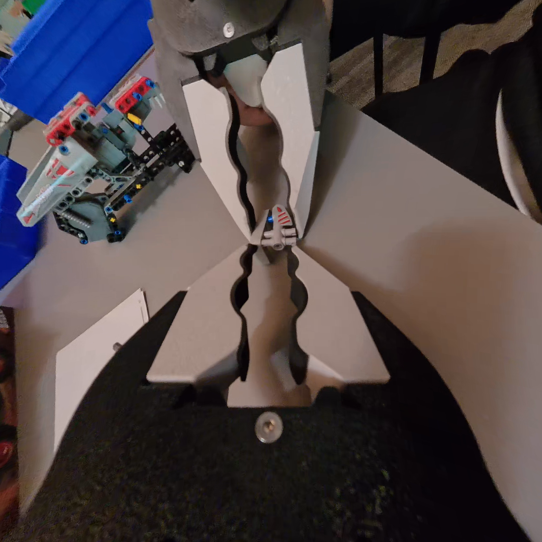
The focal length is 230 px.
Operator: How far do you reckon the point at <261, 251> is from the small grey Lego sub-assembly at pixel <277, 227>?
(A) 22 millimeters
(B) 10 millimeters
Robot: A
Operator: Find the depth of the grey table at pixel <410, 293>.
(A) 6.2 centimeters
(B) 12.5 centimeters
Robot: B
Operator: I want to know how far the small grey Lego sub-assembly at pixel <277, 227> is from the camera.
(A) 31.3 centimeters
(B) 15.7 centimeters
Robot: B
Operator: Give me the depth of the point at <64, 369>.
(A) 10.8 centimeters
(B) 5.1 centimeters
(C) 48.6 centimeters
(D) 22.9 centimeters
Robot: D
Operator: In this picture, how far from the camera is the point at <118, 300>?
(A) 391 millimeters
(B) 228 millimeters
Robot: B
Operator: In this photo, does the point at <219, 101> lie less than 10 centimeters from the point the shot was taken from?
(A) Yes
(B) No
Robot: B
